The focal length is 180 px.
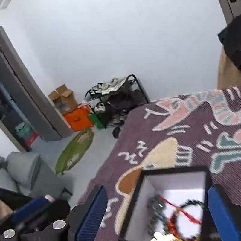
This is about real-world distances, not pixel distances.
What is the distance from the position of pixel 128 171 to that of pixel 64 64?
216.8 cm

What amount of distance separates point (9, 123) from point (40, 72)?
55.12 inches

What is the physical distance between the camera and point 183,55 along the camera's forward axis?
1.54m

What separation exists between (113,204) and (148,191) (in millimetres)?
89

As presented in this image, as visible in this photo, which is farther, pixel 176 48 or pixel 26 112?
pixel 26 112

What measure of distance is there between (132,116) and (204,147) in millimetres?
245

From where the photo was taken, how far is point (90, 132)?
249.2 cm

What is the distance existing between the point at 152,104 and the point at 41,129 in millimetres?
2925

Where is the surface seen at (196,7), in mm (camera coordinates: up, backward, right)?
(947, -1214, 558)

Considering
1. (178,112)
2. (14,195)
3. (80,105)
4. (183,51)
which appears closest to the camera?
(178,112)

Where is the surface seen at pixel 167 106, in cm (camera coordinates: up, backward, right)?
(3.7, -46.2, 11.9)

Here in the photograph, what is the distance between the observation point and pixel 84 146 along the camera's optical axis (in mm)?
2265

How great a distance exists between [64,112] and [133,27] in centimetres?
156.6

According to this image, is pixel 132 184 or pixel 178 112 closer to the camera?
pixel 132 184

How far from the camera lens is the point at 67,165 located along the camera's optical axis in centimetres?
211.2

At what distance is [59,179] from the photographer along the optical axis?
1.56m

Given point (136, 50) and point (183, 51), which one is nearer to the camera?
point (183, 51)

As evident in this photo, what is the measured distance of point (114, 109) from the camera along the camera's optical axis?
204.8 centimetres

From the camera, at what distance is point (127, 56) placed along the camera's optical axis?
179.9 centimetres

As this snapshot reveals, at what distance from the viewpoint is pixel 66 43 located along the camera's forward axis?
6.559 feet

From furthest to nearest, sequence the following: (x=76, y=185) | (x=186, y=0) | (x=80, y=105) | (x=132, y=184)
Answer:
(x=80, y=105), (x=76, y=185), (x=186, y=0), (x=132, y=184)

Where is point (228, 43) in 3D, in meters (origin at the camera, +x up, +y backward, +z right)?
(0.258, -0.475, 0.324)

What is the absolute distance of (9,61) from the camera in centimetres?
223.1
